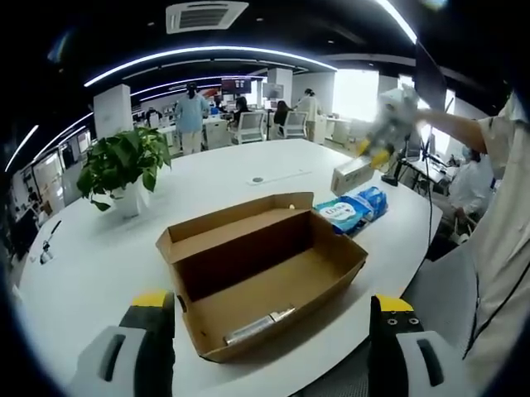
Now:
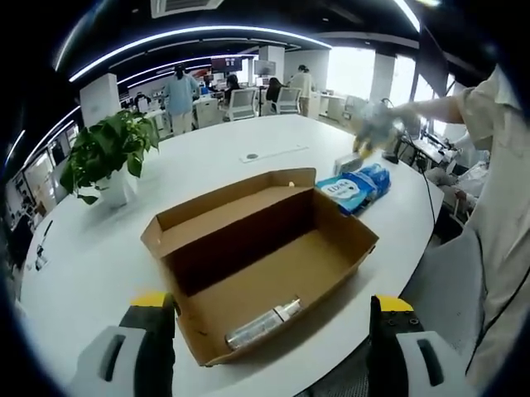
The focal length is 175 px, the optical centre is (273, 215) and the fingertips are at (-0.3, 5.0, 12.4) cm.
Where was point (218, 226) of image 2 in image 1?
[224, 240]
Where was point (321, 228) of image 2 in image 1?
[317, 246]
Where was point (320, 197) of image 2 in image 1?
[317, 218]
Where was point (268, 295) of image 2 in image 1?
[266, 303]
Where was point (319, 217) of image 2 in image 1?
[315, 236]
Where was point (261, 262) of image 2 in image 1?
[261, 274]
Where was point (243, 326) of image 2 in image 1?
[242, 328]
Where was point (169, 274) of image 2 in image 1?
[178, 279]
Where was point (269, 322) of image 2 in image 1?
[265, 326]
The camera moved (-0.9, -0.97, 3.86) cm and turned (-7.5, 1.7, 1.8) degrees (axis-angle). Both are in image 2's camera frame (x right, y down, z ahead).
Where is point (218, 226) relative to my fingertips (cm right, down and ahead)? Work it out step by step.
Same point in image 1: (224, 240)
Lens distortion: small
With the camera's turn undone = (224, 240) rotated by (7.5, -1.7, -1.8) degrees = (219, 219)
Parallax in y = 219 - 226 = -7 px, too small to triangulate
Depth by eye ≈ 25.3 cm
Right of the camera ≈ -8.2 cm
Down from the camera ≈ 1.6 cm
From the fingertips = (right, down, depth) - fingertips = (-8.2, 1.6, 25.3) - (-0.3, 5.0, 12.4) = (-7.9, -3.4, 12.9) cm
Between the fingers? no
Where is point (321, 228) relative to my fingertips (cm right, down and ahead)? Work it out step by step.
Same point in image 1: (317, 246)
Lens distortion: small
With the camera's turn undone = (317, 246) rotated by (7.5, -1.7, -1.8) degrees = (312, 221)
Parallax in x = 312 - 321 = -9 px, too small to triangulate
Depth by eye ≈ 34.2 cm
Right of the camera ≈ 9.8 cm
Down from the camera ≈ 2.7 cm
From the fingertips = (right, down, depth) - fingertips = (9.8, 2.7, 34.2) - (-0.3, 5.0, 12.4) = (10.1, -2.3, 21.8) cm
Between the fingers? no
